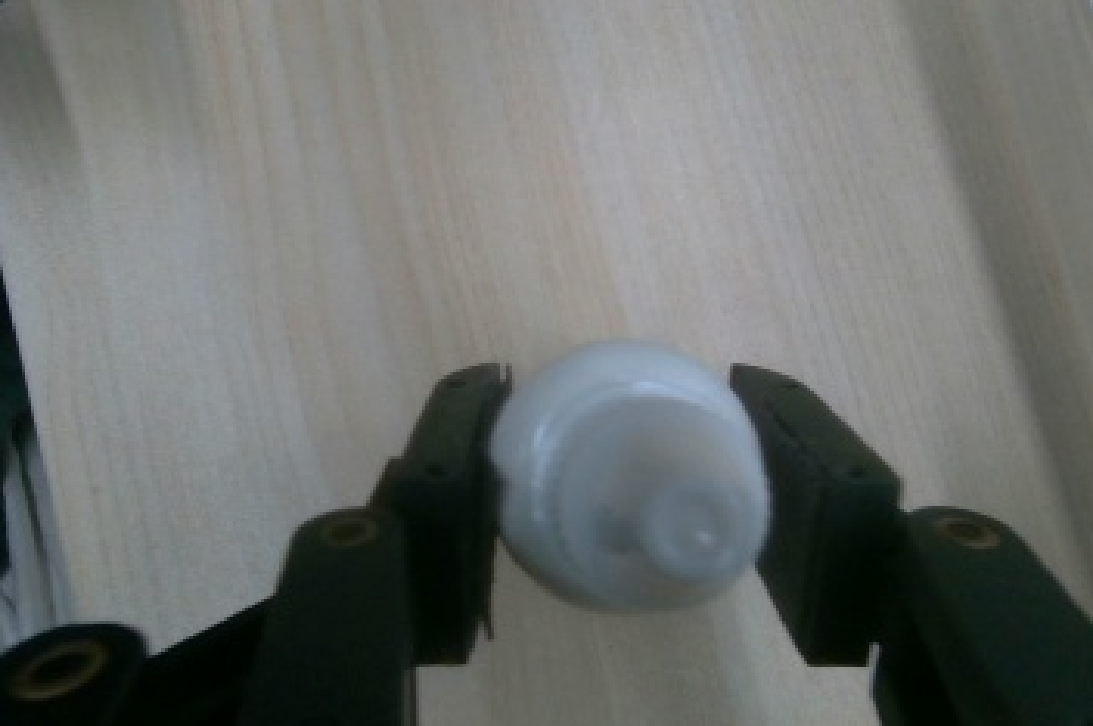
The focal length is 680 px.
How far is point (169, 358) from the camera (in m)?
0.125
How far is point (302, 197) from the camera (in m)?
0.126
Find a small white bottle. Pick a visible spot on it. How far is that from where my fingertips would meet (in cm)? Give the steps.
Where the fingertips would meet: at (604, 423), depth ≈ 11.2 cm
Small white bottle: at (622, 448), depth ≈ 7.5 cm
Forward = object depth − fingertip depth = 7.5 − 11.2 = -3.7 cm
Right of the fingertips ≈ -0.1 cm
Down from the fingertips ≈ 0.0 cm
Total distance = √(forward² + right² + down²) = √((-3.7)² + (-0.1)² + 0.0²) = 3.7 cm
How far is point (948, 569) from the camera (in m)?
0.063
